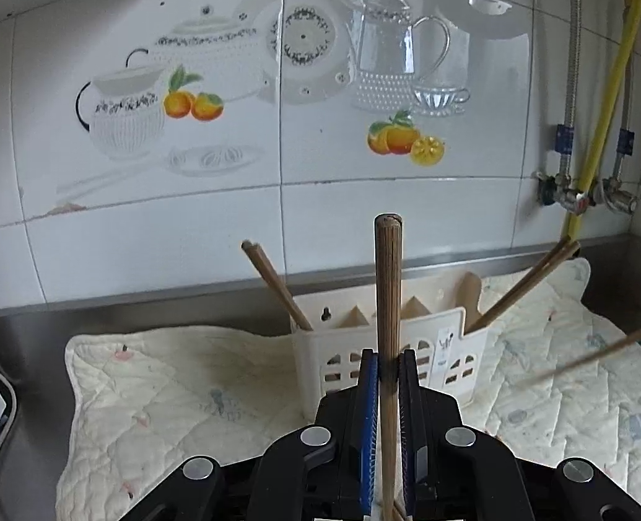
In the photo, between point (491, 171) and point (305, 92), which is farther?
point (491, 171)

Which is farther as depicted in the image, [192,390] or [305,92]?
[192,390]

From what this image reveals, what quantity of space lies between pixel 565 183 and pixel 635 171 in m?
0.255

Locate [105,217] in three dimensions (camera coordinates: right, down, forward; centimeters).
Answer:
(-25.1, -4.8, 39.0)

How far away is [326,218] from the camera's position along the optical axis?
44.9 centimetres

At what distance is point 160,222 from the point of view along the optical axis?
0.408m

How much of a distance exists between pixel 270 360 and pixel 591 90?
61.8 centimetres

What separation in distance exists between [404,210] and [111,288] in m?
0.380

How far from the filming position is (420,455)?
6.9cm

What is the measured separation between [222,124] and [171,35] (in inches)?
4.66

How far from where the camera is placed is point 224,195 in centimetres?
41.3

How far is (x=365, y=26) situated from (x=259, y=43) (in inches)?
4.65

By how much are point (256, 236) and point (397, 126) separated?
0.208 metres

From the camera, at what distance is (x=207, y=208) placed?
414 millimetres

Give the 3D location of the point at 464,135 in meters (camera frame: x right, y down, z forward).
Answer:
(0.178, -0.160, 0.440)

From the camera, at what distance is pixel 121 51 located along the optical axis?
32.3 cm

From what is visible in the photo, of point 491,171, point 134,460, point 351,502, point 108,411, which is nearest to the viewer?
point 351,502

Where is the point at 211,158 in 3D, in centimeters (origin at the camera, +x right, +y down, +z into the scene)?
(-12.1, -10.8, 39.4)

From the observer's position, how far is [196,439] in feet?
1.177

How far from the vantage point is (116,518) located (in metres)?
0.256

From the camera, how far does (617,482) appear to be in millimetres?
241

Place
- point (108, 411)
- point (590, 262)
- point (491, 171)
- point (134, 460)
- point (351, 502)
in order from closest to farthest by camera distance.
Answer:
point (351, 502)
point (134, 460)
point (108, 411)
point (491, 171)
point (590, 262)

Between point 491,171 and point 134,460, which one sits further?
point 491,171
